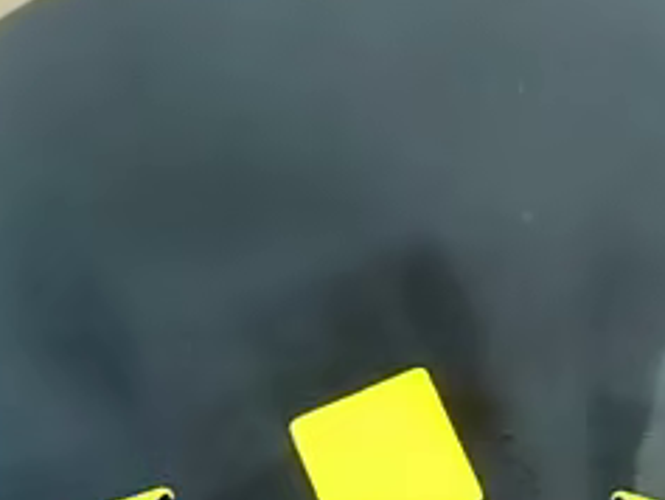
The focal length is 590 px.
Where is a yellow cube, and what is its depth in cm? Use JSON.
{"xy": [383, 456], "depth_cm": 11.2}
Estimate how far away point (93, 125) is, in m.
0.174
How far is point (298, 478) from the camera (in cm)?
13.9
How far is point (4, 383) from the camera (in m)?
0.147
